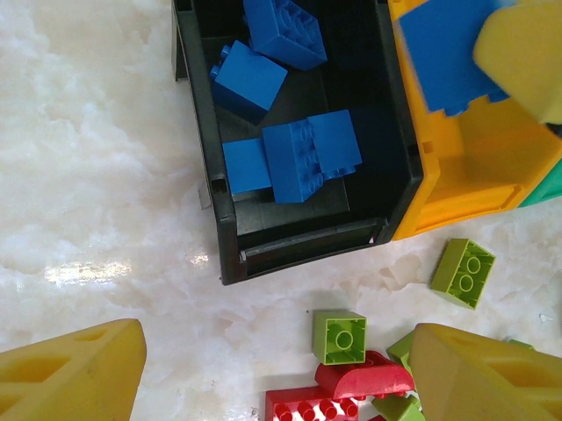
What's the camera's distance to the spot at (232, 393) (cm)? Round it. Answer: 24 centimeters
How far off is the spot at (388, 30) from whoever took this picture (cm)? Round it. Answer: 20 centimeters
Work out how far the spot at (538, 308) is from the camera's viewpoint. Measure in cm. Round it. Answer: 32 centimeters
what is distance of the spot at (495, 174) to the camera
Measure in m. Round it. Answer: 0.27 meters
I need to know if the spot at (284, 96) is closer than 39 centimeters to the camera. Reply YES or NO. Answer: YES
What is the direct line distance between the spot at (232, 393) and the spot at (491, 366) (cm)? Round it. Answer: 21 centimeters
